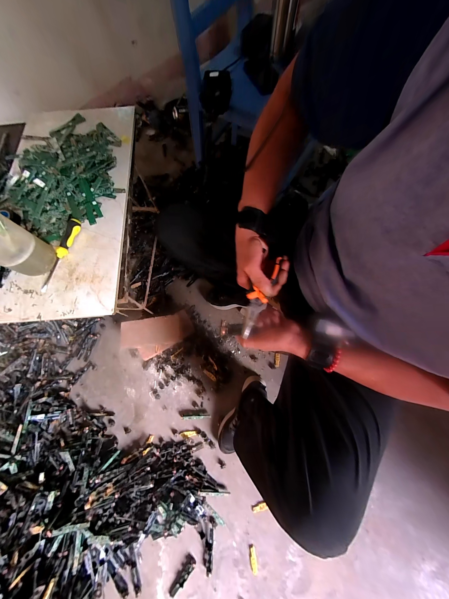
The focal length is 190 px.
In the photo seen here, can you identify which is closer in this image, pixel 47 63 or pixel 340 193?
pixel 340 193

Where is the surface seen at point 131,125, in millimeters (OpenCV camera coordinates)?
(-254, -476, 529)

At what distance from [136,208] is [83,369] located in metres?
0.652

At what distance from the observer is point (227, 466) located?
633 mm

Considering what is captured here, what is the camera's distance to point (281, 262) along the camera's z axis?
0.342 meters

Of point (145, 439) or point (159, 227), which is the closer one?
point (159, 227)

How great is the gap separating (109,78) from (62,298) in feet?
4.060

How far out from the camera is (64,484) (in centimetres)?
60.0

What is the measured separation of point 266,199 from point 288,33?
574 mm

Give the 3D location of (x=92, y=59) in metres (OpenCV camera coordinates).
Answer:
(-0.579, -1.055, 0.845)

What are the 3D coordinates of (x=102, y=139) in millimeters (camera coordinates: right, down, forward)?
(-294, -385, 464)

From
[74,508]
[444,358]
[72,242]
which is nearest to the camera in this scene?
[444,358]

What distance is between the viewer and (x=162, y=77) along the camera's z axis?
92.7 centimetres

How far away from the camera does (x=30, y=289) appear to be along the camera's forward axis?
0.376 m

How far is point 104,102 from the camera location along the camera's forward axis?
38.03 inches

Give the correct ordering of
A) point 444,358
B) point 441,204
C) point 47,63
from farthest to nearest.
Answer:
point 47,63
point 444,358
point 441,204

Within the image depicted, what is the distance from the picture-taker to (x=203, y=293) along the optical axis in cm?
79.5

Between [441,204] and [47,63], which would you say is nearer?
[441,204]

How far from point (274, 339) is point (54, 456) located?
2.763ft

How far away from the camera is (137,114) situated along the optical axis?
38.29 inches

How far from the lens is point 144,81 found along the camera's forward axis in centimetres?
94.0

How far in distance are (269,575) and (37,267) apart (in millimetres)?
992

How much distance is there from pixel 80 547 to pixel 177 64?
5.874 feet
